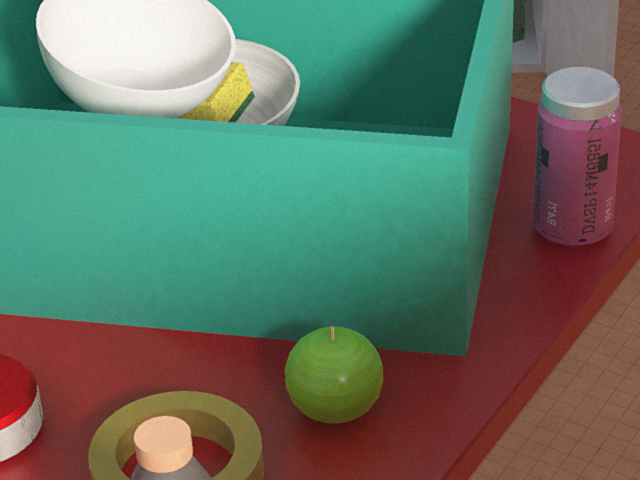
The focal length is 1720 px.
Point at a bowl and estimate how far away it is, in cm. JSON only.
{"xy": [135, 53], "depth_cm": 130.5}
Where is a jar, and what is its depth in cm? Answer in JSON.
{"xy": [577, 156], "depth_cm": 123.4}
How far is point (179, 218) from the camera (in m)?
1.166
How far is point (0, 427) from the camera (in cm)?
110.0
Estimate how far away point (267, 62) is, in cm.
136.8
